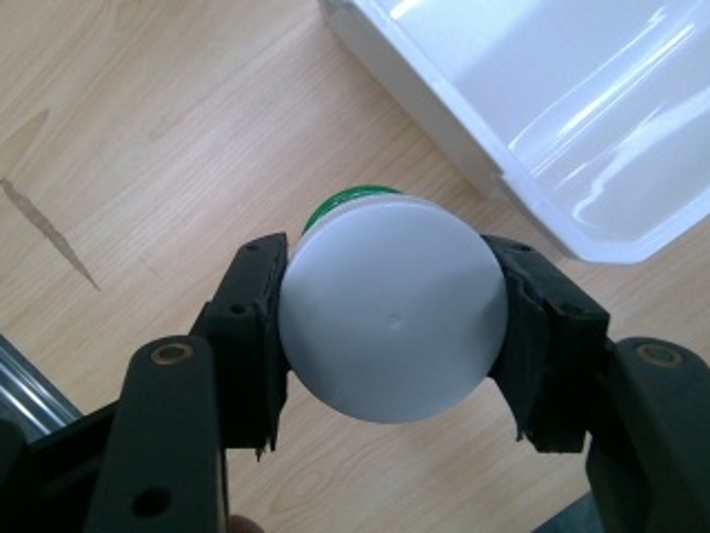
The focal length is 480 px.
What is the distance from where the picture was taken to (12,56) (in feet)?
0.88

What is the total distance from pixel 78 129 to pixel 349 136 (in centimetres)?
15.9

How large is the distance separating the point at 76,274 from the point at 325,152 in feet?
0.56

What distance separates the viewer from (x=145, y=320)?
29.6cm

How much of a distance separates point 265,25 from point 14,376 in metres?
0.98

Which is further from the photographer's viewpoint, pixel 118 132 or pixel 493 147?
pixel 118 132

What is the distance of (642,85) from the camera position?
26.8 centimetres

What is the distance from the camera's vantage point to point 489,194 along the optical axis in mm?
267

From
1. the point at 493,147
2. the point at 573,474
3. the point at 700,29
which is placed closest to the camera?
the point at 493,147

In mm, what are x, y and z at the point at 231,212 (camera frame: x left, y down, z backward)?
(73, -32, -284)

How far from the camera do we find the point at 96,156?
10.93 inches

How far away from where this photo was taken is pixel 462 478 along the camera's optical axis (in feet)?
1.03

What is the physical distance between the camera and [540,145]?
275 millimetres

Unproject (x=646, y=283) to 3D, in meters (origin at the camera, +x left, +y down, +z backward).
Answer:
(-0.173, 0.010, -0.292)

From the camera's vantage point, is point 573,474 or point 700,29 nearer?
point 700,29

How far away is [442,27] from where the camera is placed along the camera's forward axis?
0.26 metres

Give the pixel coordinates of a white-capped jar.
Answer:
[393,323]

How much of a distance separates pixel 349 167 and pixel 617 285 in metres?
0.17
